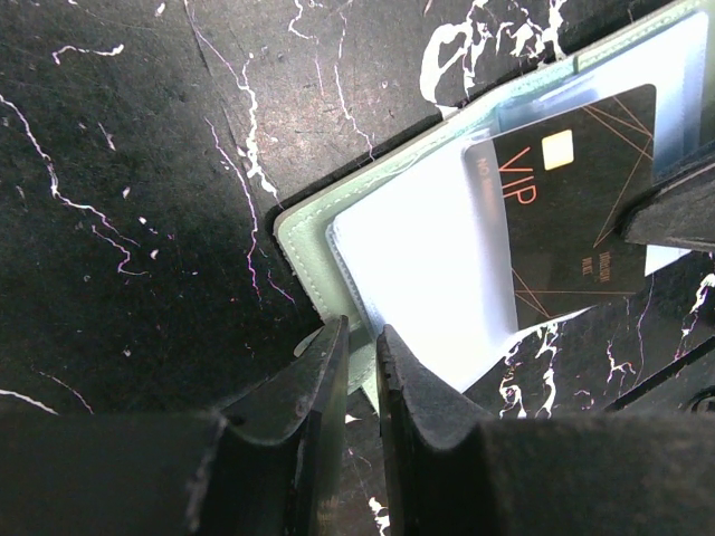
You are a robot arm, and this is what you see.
How far apart, point to point, are the surface at (53, 179) and the surface at (669, 217) in cm? A rough figure will do. Tell me briefly.

Looks like 17 cm.

What's the distance to the surface at (152, 176) from the camera position in cm? A rough figure will do. Tell me briefly.

Close to 11 cm.

Taking depth into account, what's the distance between the surface at (152, 176) and the surface at (315, 127) in cm? A rough figure will do. Tell me briefly.

~4 cm

Which one is more in the foreground, the surface at (73, 127) or the surface at (602, 409)? Answer in a sentence.

The surface at (73, 127) is closer.

